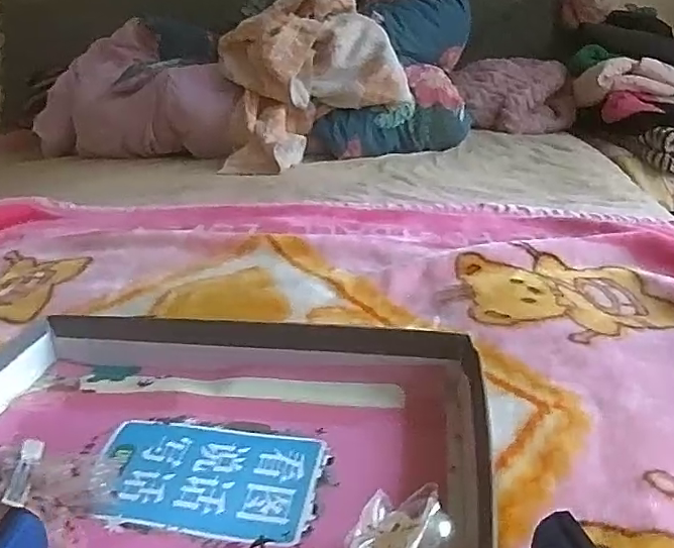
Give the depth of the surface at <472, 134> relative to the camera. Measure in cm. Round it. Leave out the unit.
152
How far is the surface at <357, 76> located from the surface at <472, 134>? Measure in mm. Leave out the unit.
424
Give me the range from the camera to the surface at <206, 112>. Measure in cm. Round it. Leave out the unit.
129
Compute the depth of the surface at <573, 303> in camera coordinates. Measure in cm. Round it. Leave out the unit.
52
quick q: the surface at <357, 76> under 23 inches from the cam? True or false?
False.
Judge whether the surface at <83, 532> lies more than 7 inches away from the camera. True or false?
True.
